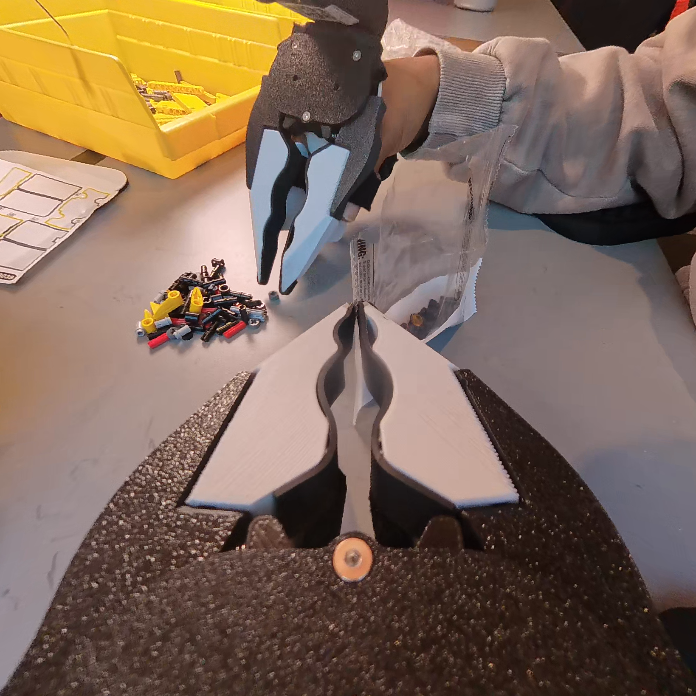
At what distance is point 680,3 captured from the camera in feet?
6.16

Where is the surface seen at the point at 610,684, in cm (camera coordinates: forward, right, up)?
(4.0, 3.2, -4.0)

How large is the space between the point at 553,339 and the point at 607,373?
40 millimetres

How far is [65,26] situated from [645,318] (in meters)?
0.72

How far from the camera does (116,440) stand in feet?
0.63

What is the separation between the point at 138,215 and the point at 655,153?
458mm

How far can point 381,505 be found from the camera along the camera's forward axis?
8.1 centimetres

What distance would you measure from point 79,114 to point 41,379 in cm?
29.3

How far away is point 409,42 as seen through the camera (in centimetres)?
43.7

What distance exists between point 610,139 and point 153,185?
0.43 metres

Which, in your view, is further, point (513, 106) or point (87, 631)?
point (513, 106)

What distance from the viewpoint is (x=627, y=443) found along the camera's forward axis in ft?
0.65

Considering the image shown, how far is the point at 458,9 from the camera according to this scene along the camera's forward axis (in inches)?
28.53

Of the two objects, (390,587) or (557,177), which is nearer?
(390,587)

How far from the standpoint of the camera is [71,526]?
0.17m

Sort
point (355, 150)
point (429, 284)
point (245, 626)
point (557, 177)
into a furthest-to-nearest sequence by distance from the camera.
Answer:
1. point (557, 177)
2. point (355, 150)
3. point (429, 284)
4. point (245, 626)

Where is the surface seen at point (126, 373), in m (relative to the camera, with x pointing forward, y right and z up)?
(0.219, -0.136, -0.016)

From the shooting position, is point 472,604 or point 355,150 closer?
point 472,604

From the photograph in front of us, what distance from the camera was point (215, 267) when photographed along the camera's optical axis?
10.79 inches

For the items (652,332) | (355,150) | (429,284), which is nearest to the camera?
(429,284)

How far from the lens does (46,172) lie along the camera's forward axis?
1.159 feet

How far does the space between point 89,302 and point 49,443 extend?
10.8 centimetres

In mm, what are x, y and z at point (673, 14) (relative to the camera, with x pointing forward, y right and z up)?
(1827, 1861, 1899)
